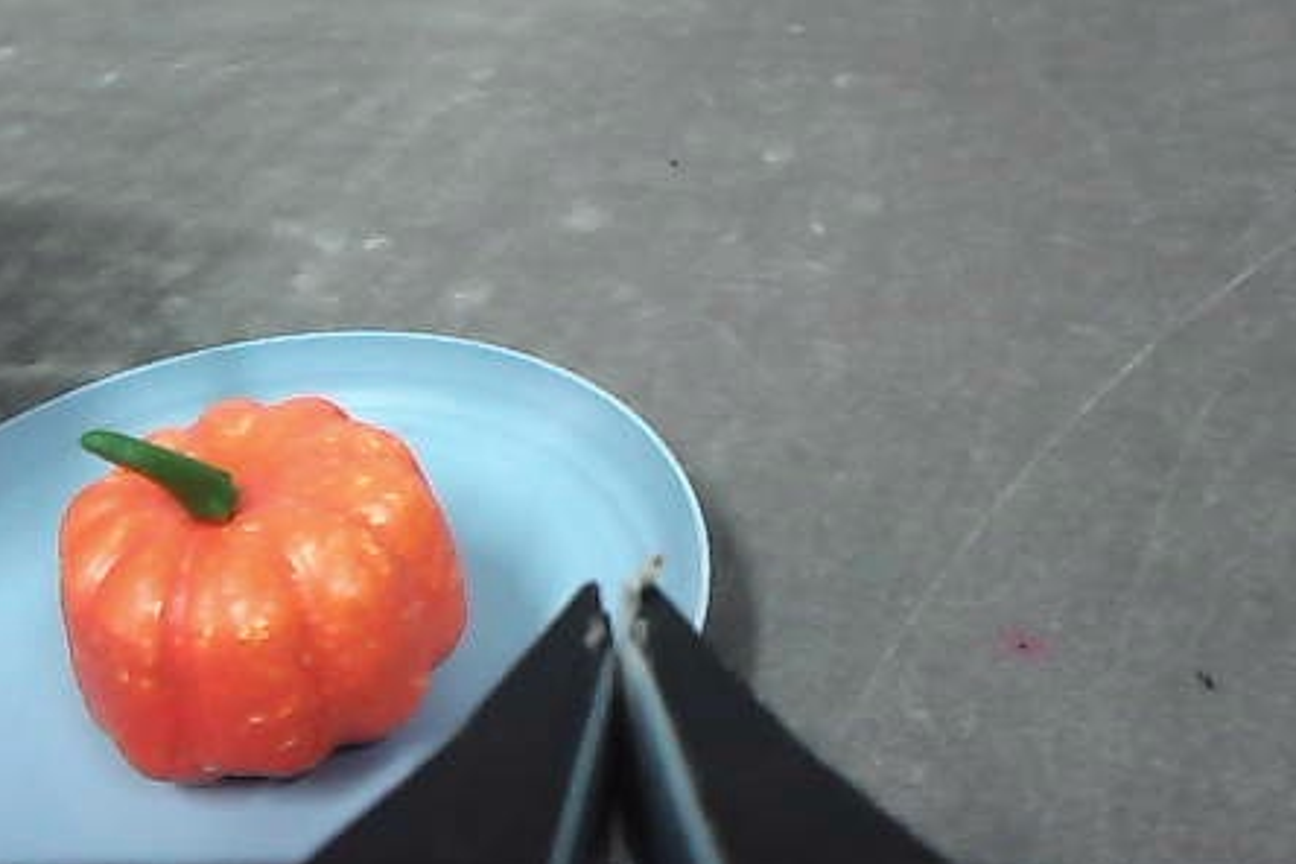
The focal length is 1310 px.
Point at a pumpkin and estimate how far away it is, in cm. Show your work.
Pixel: (261, 591)
Edges: (73, 671), (441, 508)
Size in pixels = √((441 − 73)² + (671 − 508)²) = 402 px
Actual size ≈ 7.5 cm
Distance from the camera = focal length × actual size ÷ size in pixels = 1310 × 7.5 ÷ 402 = 24.4 cm
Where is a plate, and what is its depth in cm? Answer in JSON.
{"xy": [538, 471], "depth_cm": 34.3}
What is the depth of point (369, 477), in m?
0.259
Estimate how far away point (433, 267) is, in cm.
45.3
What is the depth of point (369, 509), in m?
0.255
